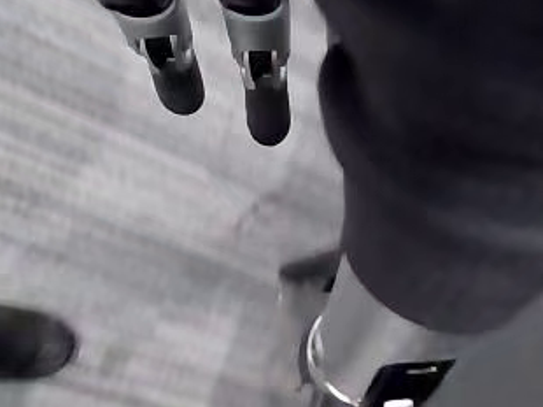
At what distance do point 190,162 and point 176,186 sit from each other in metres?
0.032

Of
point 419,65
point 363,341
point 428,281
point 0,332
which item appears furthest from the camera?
point 0,332

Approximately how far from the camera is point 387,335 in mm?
103

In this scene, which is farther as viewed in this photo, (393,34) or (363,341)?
(363,341)

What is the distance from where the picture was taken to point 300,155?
659 mm

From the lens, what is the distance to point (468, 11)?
0.055 metres

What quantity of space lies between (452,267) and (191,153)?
549mm

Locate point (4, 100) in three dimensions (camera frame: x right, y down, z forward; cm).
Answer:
(-25.8, -10.0, 55.3)

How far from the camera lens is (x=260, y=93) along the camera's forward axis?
18.5cm

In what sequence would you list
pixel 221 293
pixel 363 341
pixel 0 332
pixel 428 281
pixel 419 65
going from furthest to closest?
pixel 221 293, pixel 0 332, pixel 363 341, pixel 428 281, pixel 419 65

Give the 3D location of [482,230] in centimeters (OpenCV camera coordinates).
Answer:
(2.9, 0.4, 7.0)

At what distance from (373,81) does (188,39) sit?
0.116 metres

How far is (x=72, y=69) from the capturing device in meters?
0.579

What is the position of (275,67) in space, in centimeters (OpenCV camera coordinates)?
(0.2, -4.4, 17.3)

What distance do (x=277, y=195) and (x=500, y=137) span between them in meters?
0.581

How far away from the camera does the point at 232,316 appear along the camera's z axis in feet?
1.984

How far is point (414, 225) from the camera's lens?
0.251ft

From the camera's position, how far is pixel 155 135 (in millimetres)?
599

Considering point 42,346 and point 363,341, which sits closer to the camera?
point 363,341

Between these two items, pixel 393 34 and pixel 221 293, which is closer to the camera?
pixel 393 34

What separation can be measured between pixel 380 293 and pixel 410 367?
0.094 ft

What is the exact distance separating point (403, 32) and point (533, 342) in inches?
8.76

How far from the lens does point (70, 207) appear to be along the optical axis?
562mm
